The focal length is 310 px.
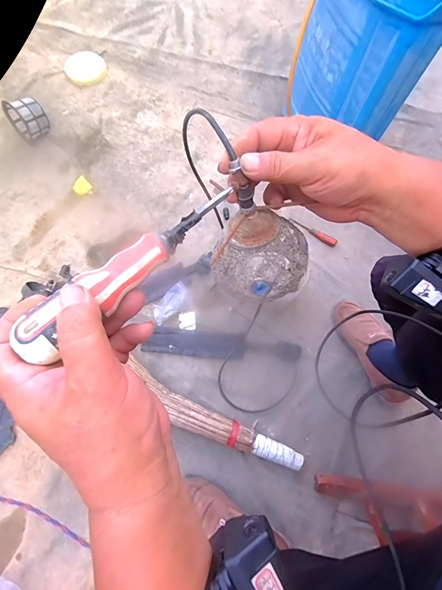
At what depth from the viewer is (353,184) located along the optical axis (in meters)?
0.237

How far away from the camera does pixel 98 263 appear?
0.811 meters

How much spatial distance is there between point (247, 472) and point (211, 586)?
0.531 meters

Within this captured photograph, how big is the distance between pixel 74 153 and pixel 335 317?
2.872 ft

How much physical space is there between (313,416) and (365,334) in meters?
0.220

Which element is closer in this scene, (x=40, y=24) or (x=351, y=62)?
(x=351, y=62)

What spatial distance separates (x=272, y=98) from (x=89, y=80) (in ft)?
1.964

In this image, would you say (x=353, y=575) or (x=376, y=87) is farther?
(x=376, y=87)

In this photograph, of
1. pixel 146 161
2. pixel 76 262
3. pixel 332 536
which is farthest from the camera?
pixel 146 161

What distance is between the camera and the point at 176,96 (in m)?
0.999

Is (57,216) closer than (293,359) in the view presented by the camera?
No

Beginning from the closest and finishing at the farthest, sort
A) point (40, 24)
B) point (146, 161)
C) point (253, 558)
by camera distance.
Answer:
point (253, 558), point (146, 161), point (40, 24)

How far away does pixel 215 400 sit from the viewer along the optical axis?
0.709m

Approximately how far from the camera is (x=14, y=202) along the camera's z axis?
84.7 centimetres

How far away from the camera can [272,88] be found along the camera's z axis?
101.3 centimetres

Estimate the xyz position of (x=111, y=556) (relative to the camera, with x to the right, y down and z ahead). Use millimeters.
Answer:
(-58, 138, 162)

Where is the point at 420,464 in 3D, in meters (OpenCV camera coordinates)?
(0.409, 0.350, 0.638)

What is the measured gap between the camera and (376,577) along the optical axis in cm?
30.5

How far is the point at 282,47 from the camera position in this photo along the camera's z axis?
3.546ft

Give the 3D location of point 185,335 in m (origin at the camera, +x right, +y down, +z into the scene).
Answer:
(-0.088, 0.098, 0.747)

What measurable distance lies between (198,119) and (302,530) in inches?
43.56

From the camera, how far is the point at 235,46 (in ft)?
3.547

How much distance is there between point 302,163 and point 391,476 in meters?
0.695
